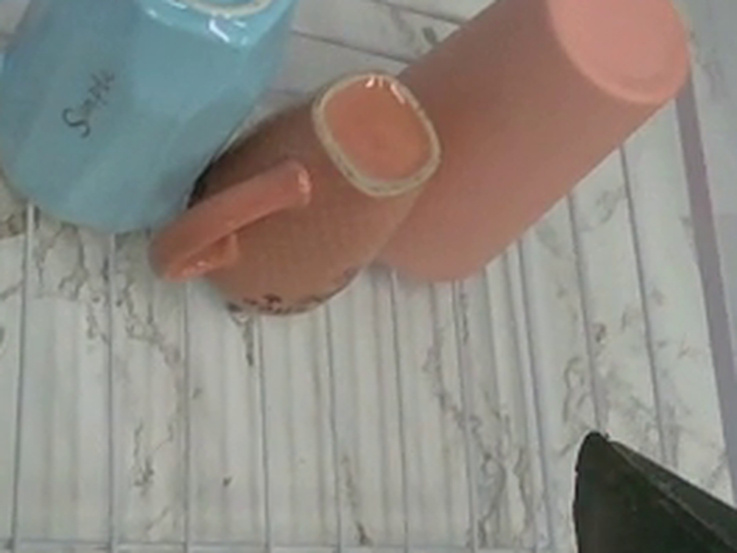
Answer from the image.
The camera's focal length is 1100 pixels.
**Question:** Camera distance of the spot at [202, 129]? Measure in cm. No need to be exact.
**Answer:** 34

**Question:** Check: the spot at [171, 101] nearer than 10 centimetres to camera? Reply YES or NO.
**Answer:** NO

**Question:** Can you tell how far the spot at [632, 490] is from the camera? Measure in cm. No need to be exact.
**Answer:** 13

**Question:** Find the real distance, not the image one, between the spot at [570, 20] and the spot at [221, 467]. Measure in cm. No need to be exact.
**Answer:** 20

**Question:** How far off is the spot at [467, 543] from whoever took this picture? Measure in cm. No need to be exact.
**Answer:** 45

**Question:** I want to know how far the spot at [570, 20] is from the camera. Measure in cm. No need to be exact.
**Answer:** 36

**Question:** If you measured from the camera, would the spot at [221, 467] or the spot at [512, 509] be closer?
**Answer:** spot at [221, 467]

